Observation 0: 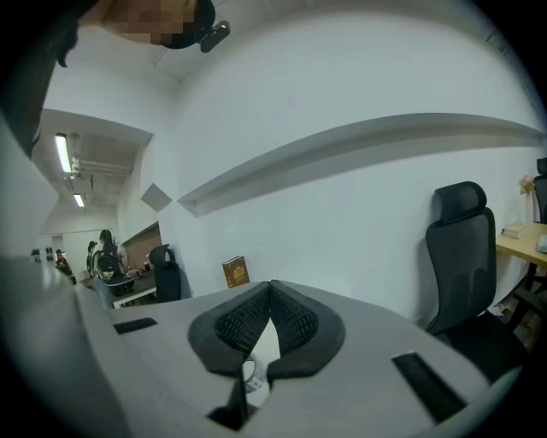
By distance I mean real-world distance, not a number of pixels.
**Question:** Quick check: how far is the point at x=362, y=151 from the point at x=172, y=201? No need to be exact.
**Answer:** ~1256 mm

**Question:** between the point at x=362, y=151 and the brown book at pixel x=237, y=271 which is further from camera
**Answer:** the brown book at pixel x=237, y=271

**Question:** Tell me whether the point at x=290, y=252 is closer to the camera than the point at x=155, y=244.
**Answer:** yes

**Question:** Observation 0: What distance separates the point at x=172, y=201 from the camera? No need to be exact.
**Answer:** ~832 mm

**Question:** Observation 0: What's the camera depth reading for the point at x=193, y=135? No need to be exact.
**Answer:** ~750 mm

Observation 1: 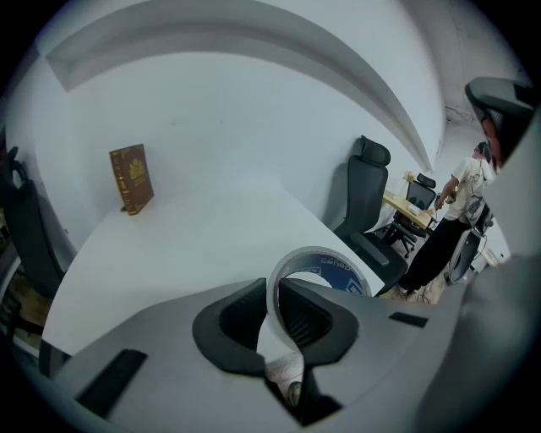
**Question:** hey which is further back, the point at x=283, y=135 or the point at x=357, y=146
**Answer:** the point at x=357, y=146

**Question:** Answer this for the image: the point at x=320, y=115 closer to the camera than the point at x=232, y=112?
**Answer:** no

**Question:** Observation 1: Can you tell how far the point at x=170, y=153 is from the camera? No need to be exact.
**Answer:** ~381 mm

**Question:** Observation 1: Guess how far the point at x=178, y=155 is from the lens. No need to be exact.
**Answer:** ~398 mm

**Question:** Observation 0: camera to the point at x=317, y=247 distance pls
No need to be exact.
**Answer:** ~625 mm

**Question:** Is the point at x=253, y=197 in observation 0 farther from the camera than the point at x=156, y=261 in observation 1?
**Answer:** yes

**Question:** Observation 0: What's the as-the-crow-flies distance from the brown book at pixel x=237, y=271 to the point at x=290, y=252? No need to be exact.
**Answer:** ~337 mm

